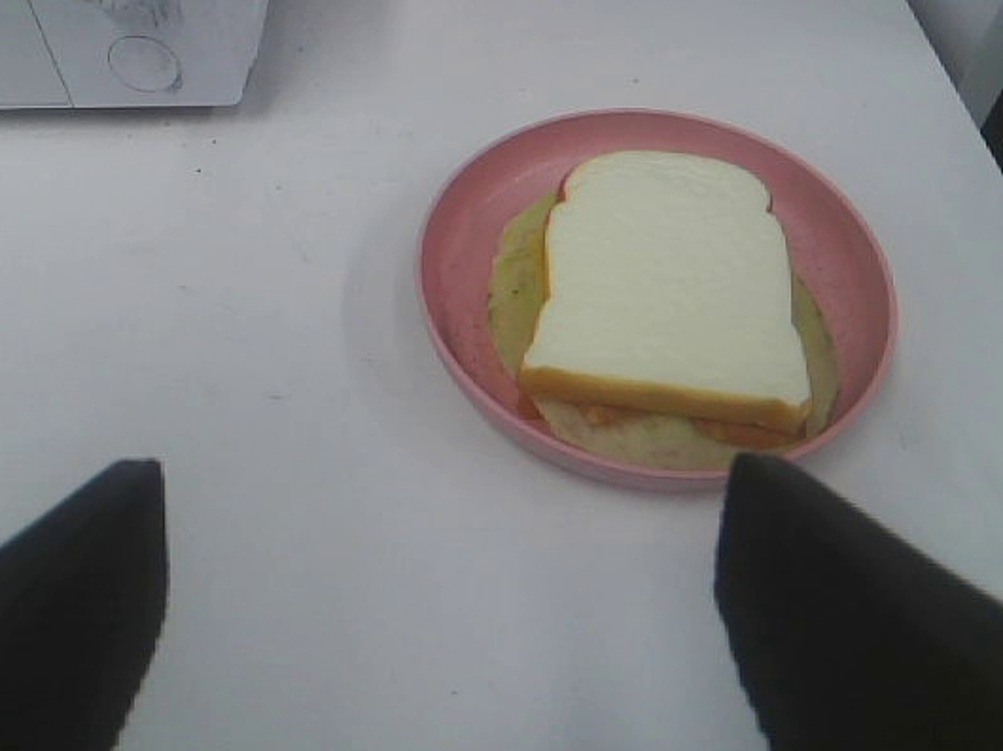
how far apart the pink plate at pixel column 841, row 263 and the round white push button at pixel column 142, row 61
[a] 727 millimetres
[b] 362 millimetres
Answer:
b
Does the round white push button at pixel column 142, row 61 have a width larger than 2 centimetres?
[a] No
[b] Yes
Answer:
b
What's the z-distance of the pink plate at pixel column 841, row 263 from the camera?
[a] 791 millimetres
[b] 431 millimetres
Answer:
b
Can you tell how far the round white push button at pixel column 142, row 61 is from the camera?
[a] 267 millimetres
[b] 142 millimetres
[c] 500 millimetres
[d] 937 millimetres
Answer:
c
